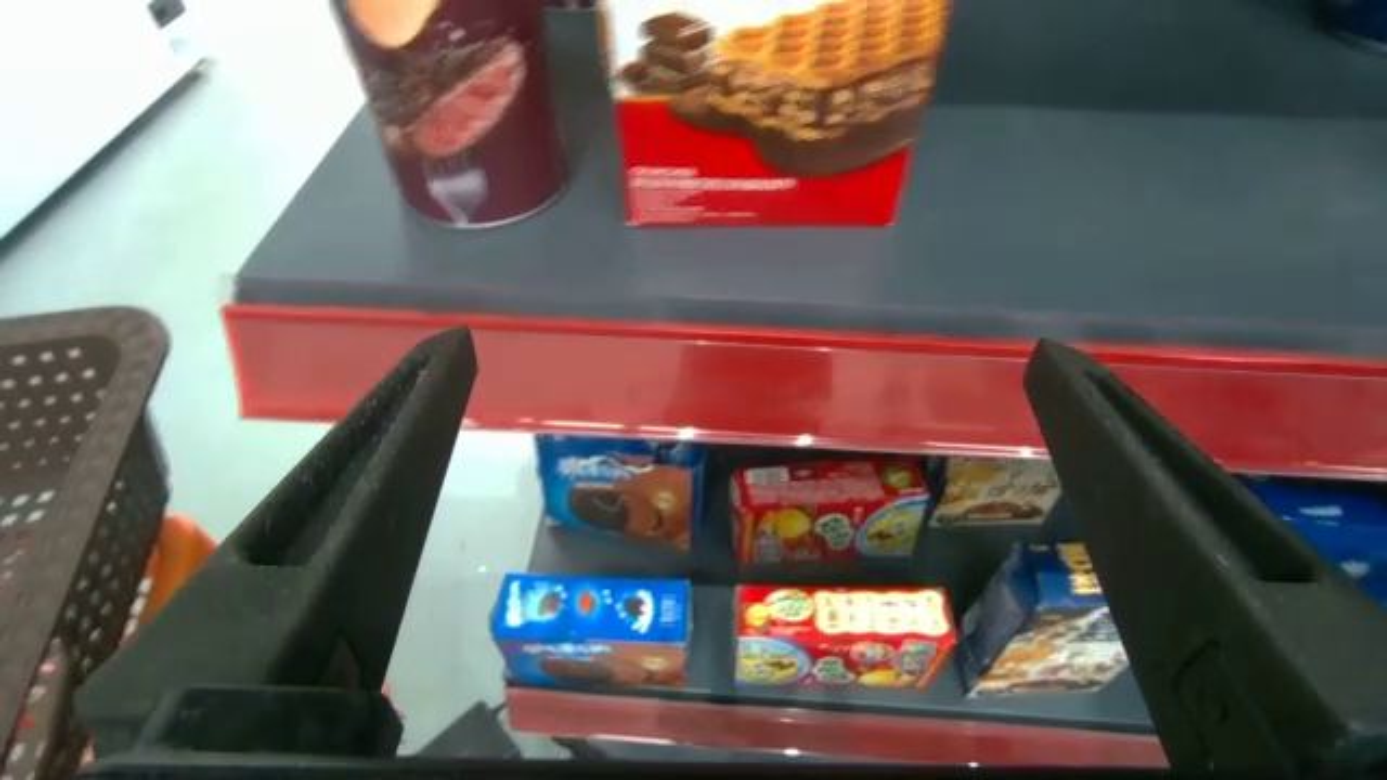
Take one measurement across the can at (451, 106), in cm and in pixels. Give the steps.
True span ≈ 5.8 cm
Endpoints: (373, 118), (549, 93)
Span in the image = √((549 - 373)² + (118 - 93)²) = 178 px
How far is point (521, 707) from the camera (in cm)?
54.9
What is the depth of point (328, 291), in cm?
23.5
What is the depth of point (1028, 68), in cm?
32.8
